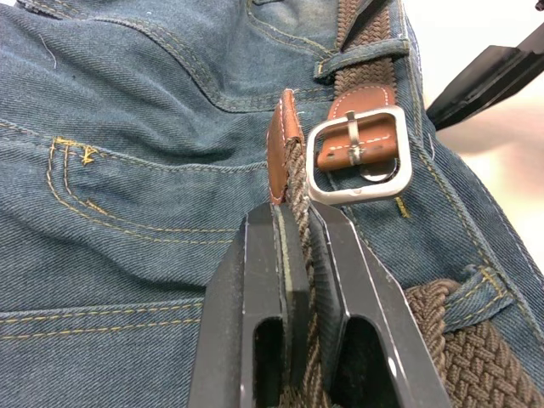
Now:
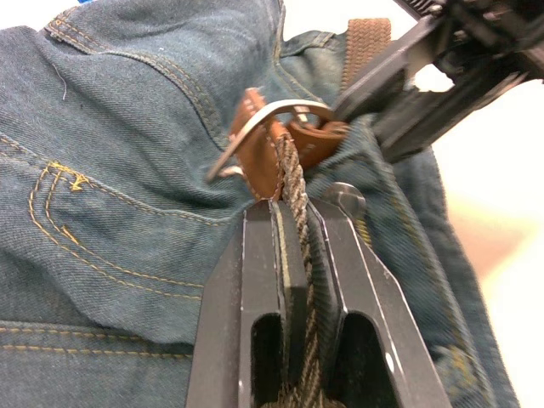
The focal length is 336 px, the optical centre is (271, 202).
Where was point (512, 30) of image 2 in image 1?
out of view
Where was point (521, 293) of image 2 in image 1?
out of view
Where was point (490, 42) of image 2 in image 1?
out of view
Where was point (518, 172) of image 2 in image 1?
out of view
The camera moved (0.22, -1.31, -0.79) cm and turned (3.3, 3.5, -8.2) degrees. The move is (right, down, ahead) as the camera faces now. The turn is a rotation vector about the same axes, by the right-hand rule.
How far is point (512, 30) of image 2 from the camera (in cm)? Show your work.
Same point in image 1: out of view, so can't triangulate
Estimated depth ≈ 11.3 cm
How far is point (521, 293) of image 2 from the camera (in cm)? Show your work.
Same point in image 1: out of view, so can't triangulate
Estimated depth ≈ 20.4 cm
